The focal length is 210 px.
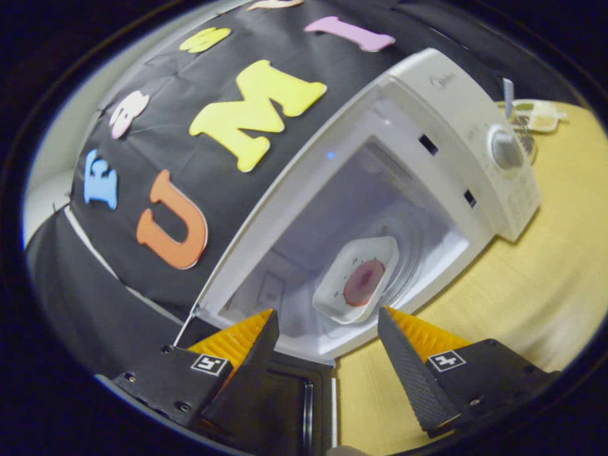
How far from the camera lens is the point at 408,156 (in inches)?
5.53

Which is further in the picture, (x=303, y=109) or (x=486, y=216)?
(x=303, y=109)

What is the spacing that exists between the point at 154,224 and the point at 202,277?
0.27 m

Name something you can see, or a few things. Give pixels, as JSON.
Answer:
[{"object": "white square plate", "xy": [335, 292]}]

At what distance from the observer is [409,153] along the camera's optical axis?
0.455 ft

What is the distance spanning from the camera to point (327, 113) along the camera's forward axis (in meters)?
0.48

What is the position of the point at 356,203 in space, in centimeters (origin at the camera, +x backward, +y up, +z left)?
(-53.8, 7.6, -14.4)

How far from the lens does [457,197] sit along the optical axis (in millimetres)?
154

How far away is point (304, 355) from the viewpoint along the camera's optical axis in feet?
0.76

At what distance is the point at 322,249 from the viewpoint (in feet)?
1.84

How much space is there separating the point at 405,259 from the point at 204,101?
74.1 cm

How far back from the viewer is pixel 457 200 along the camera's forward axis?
0.511 feet

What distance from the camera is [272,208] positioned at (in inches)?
6.22

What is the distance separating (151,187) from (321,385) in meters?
0.73

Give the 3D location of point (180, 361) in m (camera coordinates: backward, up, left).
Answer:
(-0.058, -0.066, 0.057)

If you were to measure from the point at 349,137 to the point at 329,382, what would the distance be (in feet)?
1.10

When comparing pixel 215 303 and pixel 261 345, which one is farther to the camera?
pixel 215 303
